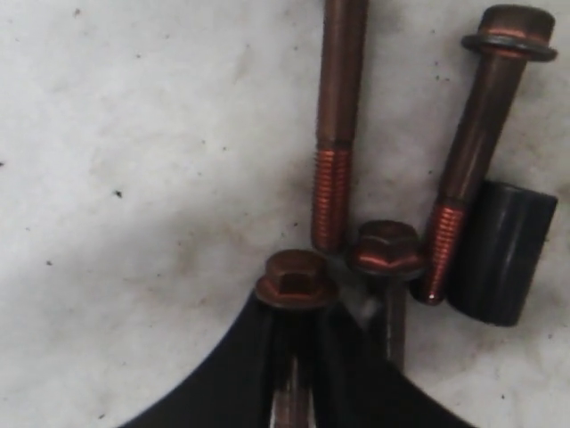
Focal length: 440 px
Query: Where along the depth axis is the bolt, counting from the camera in inches? Return JSON.
Result: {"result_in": 4.0}
Query: What is the longest dimension of the sleeve in inches? Return JSON.
Result: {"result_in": 1.3}
